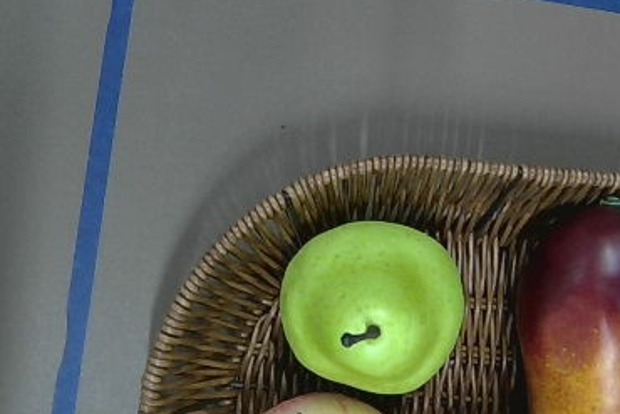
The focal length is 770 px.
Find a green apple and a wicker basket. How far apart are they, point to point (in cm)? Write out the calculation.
Green apple: pixel (371, 294), depth ≈ 28.7 cm
Wicker basket: pixel (222, 367), depth ≈ 34.3 cm
Gap across the image ≈ 7.4 cm
Depth gap = 34.3 - 28.7 = 5.6 cm
Distance = sqrt(gap across the image^2 + depth gap^2) = sqrt(7.4^2 + 5.6^2) = 9.3 cm
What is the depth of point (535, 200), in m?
0.34
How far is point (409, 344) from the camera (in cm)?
28.5
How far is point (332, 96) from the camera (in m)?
0.36
